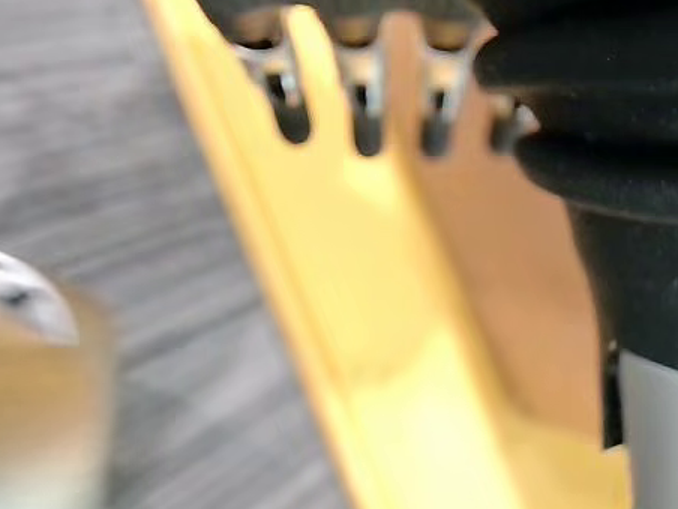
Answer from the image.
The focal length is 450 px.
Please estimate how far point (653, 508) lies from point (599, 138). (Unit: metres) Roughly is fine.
0.06 m.
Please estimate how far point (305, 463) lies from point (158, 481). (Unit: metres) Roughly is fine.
0.16 m.
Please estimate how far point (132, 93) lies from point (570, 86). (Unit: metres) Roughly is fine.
0.51 m.
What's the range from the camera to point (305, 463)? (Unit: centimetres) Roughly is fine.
54 cm.
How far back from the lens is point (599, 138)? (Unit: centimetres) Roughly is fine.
6 cm.
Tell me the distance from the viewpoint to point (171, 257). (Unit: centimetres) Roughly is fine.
49 cm.
